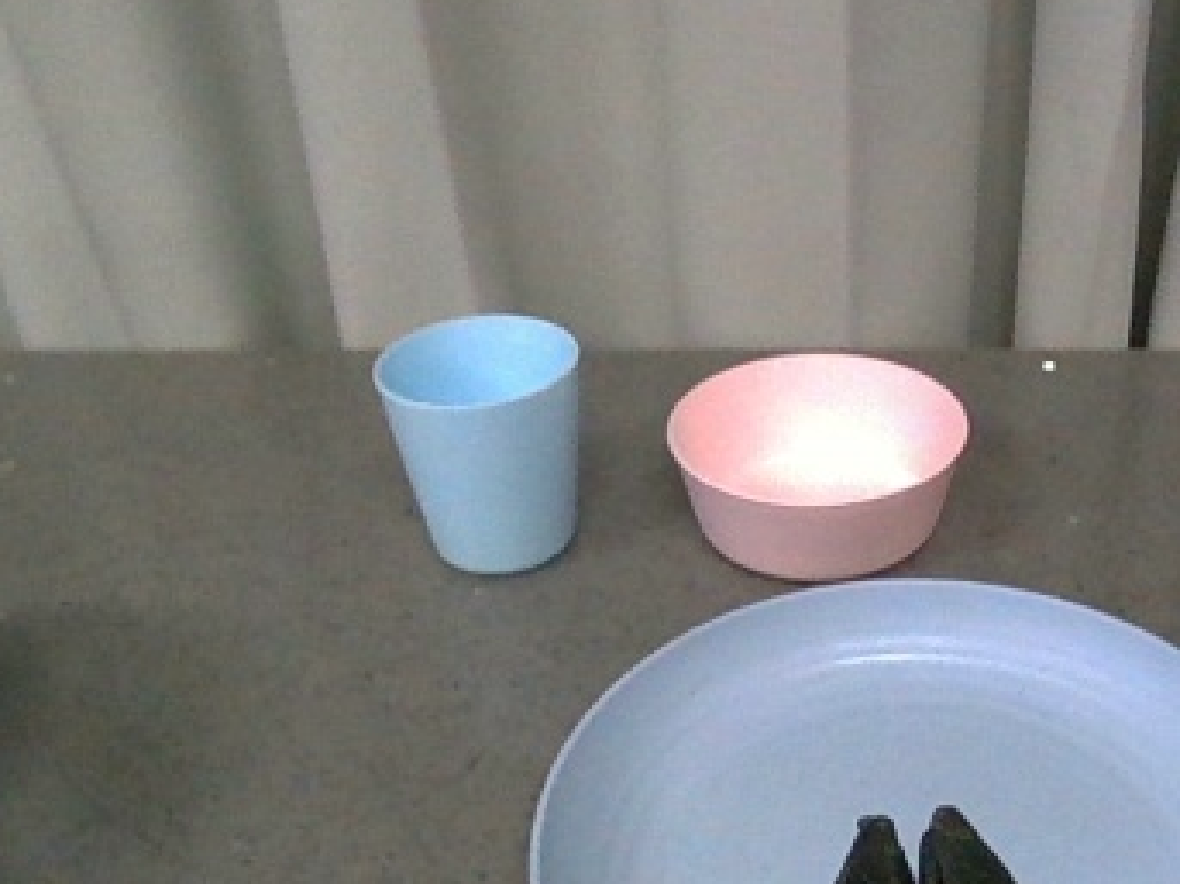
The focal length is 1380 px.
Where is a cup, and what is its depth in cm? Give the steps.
Position in the image: (497, 510)
Opposite edges: (478, 318), (478, 572)
Apparent size = 572 - 318 = 254 px
Actual size ≈ 10.1 cm
Depth = focal length · actual size / apparent size = 1380 · 10.1 / 254 = 54.9 cm
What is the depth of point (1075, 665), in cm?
45.6
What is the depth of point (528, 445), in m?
0.503
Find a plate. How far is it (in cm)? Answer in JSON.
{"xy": [1130, 785], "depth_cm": 42.3}
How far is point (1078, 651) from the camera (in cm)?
45.8
